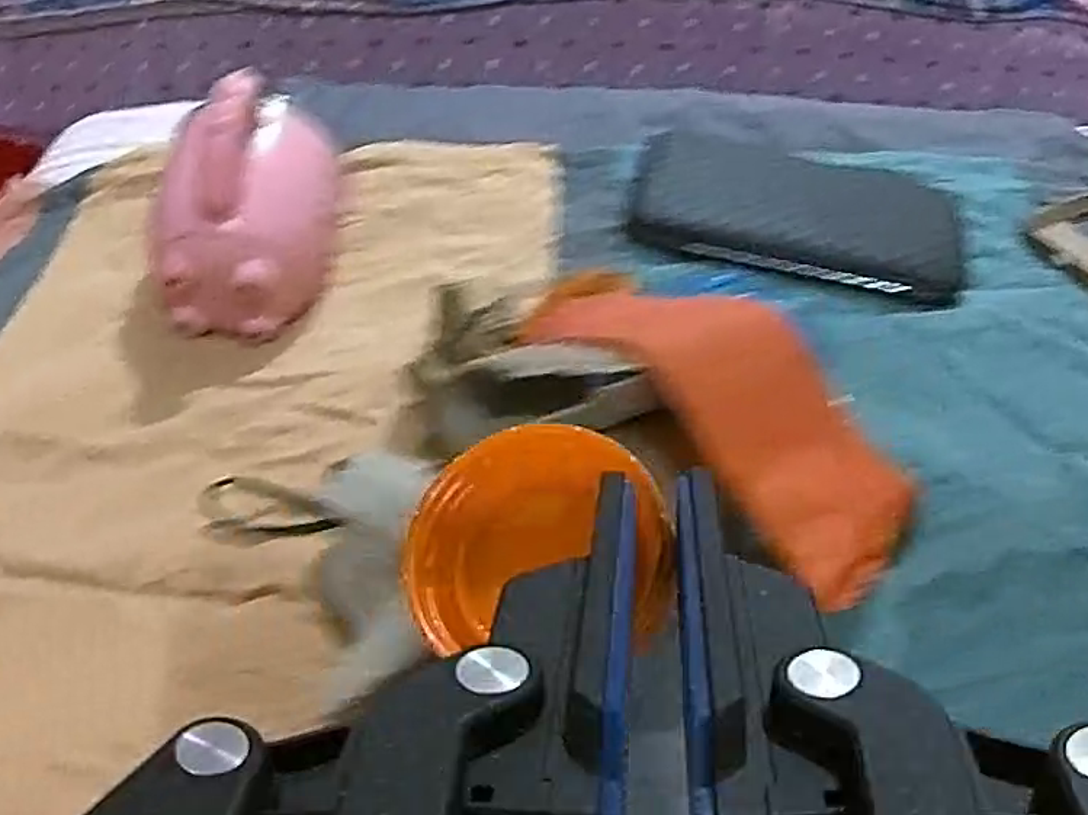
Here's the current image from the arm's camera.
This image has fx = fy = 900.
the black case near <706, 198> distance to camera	389 millimeters
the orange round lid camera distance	135 millimeters
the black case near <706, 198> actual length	149 millimeters
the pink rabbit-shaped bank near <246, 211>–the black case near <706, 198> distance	193 millimeters
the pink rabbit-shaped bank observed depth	288 millimeters
